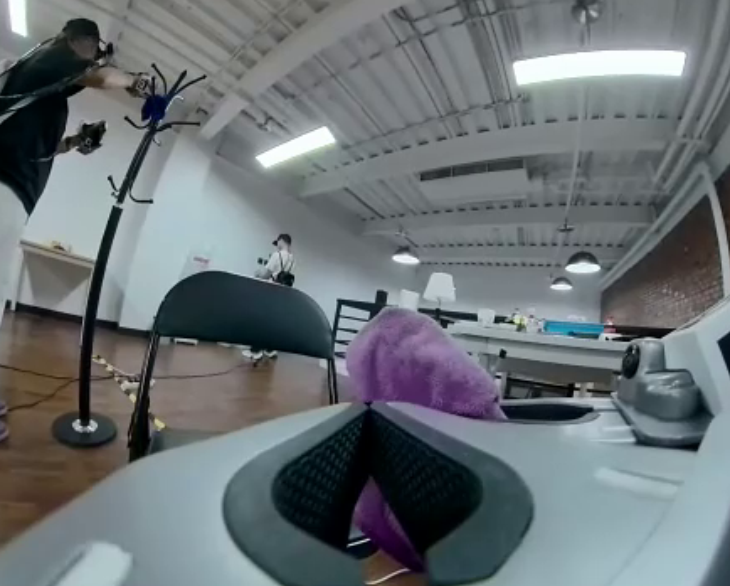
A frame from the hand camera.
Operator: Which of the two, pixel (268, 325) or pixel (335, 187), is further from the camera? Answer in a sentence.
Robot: Comparing how far pixel (268, 325) and pixel (335, 187) are from the camera, the farther is pixel (335, 187).
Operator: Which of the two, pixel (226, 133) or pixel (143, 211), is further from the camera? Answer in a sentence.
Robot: Comparing how far pixel (226, 133) and pixel (143, 211) are from the camera, the farther is pixel (226, 133).
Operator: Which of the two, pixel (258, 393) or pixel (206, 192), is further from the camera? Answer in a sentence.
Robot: Comparing how far pixel (258, 393) and pixel (206, 192) are from the camera, the farther is pixel (206, 192).
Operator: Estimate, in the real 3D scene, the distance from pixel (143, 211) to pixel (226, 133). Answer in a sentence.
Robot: Measured in 3D, the distance from pixel (143, 211) to pixel (226, 133) is 1.59 metres.
